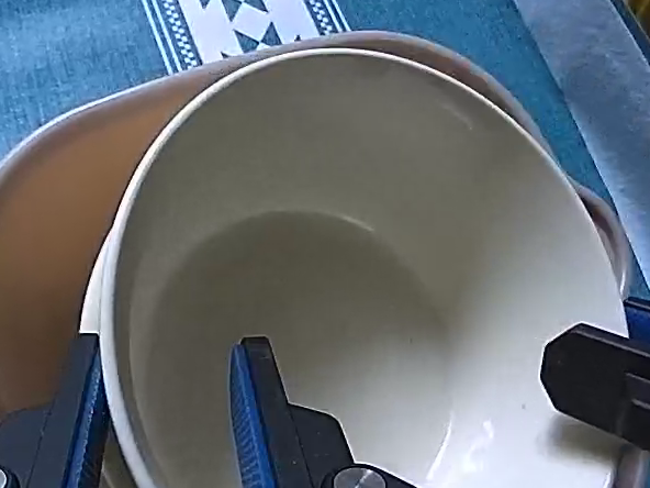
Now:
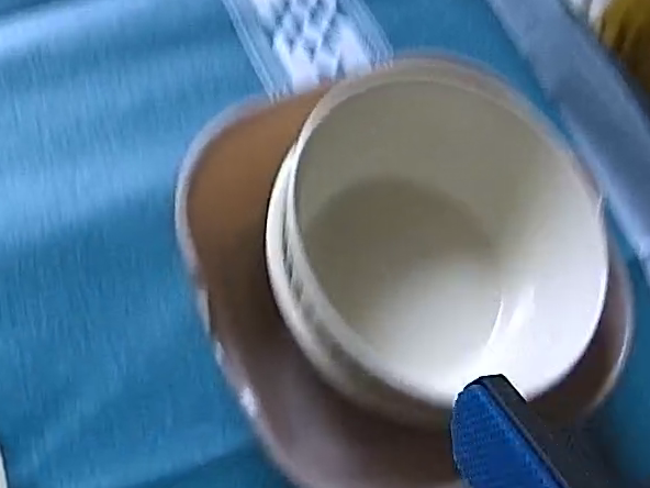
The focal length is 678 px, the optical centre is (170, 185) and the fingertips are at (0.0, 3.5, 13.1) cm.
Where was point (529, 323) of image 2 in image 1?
[491, 439]
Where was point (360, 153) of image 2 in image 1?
[252, 173]
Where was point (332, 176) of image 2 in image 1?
[208, 207]
